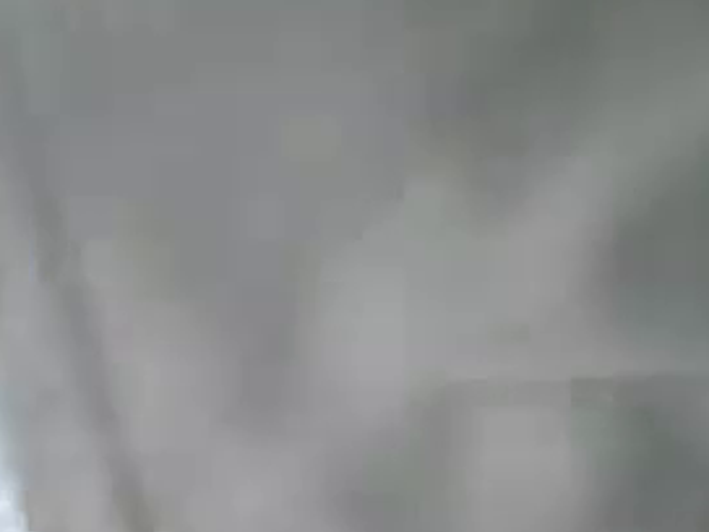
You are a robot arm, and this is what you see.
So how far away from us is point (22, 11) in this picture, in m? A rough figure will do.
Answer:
0.17 m.
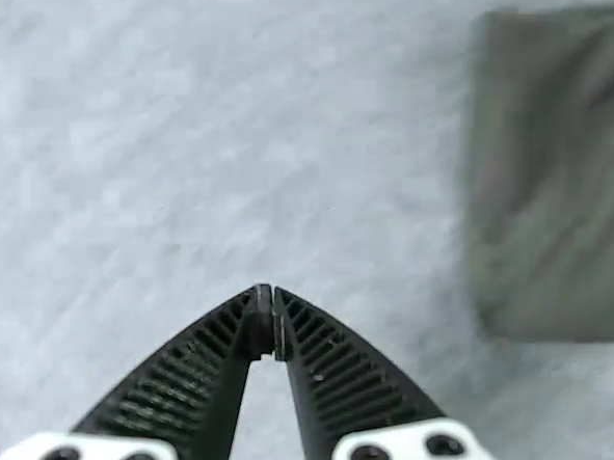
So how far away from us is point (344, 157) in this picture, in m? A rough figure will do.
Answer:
0.23 m.
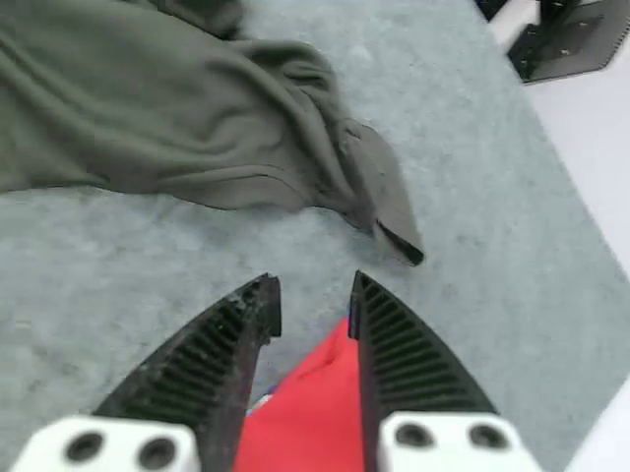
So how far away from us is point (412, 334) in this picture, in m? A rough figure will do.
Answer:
0.11 m.
